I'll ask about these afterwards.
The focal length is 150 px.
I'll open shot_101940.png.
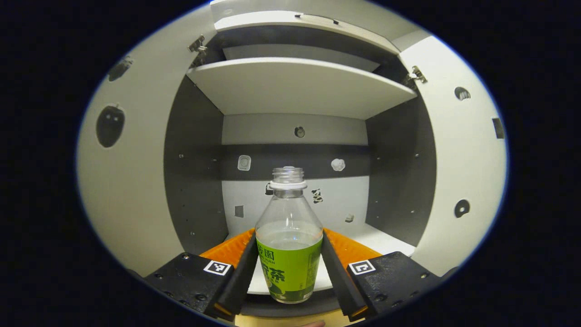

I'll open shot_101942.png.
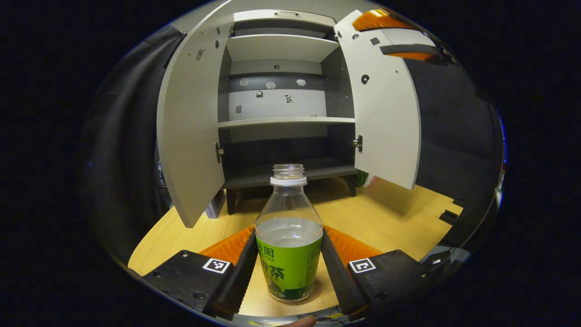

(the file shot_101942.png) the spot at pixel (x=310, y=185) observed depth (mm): 639
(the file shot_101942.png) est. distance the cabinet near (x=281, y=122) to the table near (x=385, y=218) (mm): 476
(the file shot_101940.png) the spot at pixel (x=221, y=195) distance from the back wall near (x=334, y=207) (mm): 346
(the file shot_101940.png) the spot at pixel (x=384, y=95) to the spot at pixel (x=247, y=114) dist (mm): 389
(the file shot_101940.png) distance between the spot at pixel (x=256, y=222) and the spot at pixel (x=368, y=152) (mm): 454
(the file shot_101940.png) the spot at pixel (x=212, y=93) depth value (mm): 250
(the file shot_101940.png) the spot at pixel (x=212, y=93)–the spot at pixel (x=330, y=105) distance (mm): 308
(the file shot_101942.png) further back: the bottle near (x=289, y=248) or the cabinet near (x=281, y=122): cabinet
